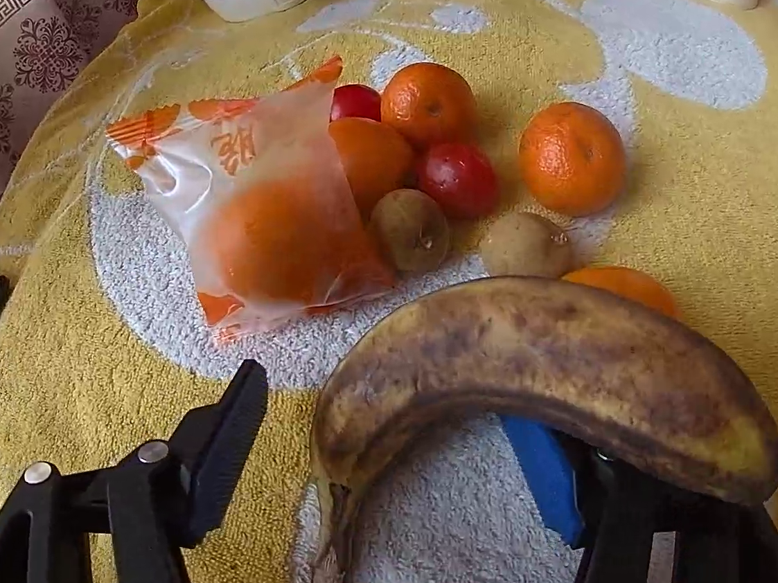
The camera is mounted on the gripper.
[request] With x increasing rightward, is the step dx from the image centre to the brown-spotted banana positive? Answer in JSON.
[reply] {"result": "yes"}
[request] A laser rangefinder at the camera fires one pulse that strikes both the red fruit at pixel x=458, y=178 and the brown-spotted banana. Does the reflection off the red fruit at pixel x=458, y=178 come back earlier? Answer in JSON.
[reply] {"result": "no"}
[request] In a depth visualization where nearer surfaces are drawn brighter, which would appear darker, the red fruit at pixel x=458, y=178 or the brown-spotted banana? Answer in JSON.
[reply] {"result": "the red fruit"}
